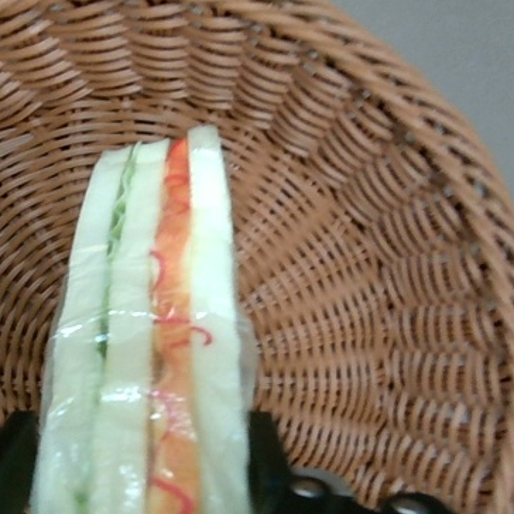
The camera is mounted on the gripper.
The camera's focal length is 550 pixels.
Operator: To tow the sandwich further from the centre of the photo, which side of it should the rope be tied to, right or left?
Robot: left
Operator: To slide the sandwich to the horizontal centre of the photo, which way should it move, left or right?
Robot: right
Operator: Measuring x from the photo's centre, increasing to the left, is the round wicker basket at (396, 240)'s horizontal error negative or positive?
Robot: negative
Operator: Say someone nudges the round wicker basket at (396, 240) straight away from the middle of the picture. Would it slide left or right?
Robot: right
